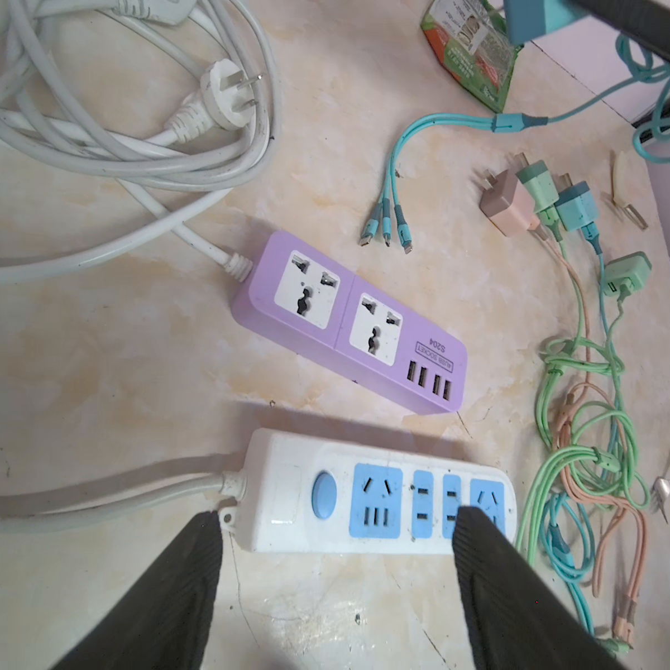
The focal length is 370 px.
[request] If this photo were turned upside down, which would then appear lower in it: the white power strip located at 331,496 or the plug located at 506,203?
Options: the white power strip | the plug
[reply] the plug
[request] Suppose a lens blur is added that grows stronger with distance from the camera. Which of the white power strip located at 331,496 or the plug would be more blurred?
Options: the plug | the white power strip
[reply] the plug
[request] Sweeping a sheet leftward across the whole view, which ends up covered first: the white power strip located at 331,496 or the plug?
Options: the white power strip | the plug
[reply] the plug
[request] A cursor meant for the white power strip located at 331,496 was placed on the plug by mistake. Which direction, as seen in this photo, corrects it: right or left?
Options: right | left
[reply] left
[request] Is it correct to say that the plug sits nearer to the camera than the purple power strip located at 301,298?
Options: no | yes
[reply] no
